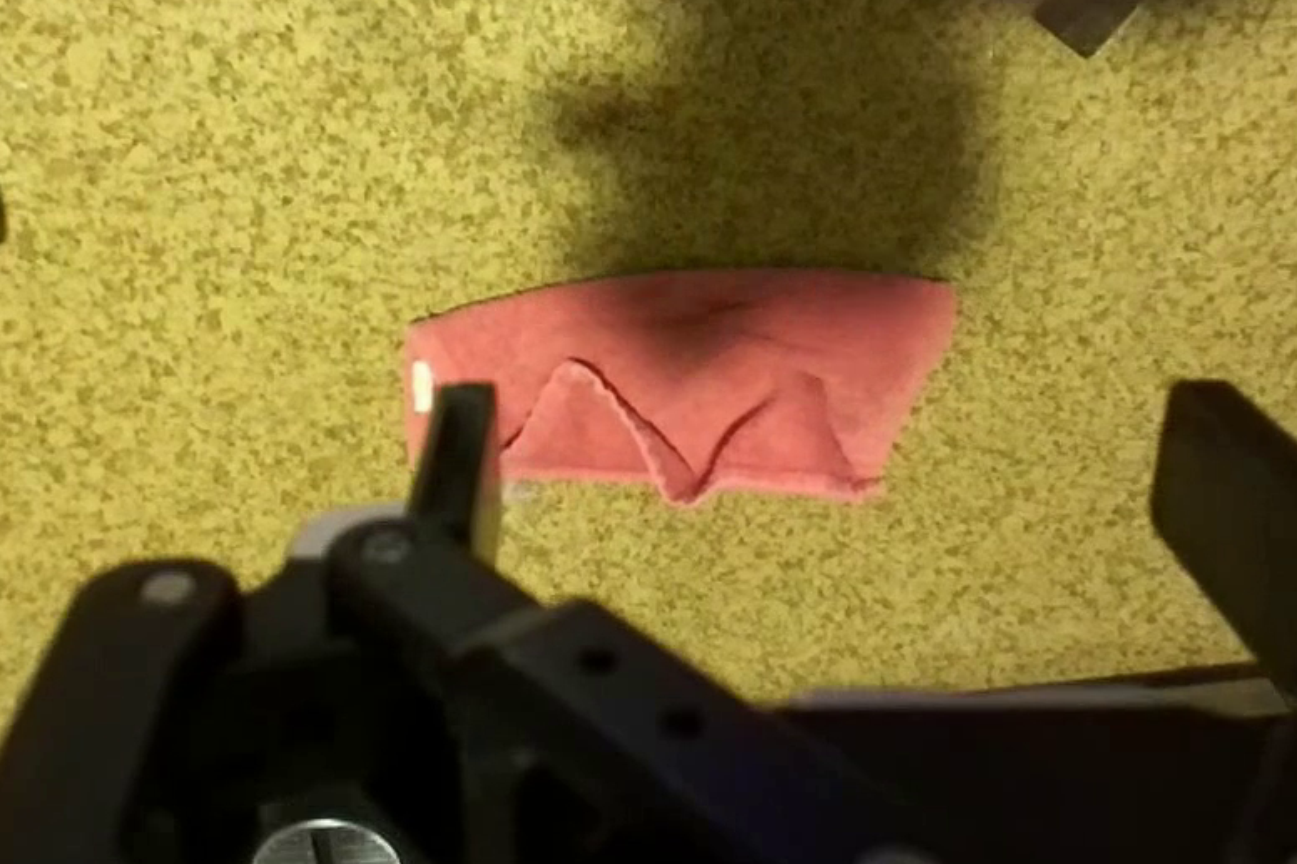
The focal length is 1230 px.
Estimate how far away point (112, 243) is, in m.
0.573
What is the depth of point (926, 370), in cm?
62.0
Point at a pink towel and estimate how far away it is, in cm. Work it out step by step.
Location: (734, 318)
Edge pixels: (405, 392), (925, 382)
Size in pixels = √((925 − 405)² + (392 − 382)²) = 520 px
True size ≈ 26.3 cm
Distance from the camera = focal length × true size ÷ size in pixels = 1230 × 26.3 ÷ 520 = 62.2 cm
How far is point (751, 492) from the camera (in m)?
0.671
